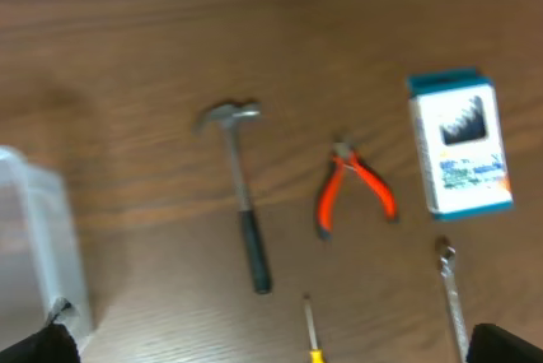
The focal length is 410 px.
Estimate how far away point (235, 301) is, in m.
0.40
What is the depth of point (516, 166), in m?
0.43
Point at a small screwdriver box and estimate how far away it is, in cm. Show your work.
Position in the image: (454, 106)
Edge pixels: (447, 71), (471, 215)
Size in pixels = √((471 - 447)² + (215 - 71)²) = 146 px
Real size ≈ 14.9 cm
Depth = focal length · real size / size in pixels = 410 · 14.9 / 146 = 41.8 cm
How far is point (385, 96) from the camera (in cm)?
41.7
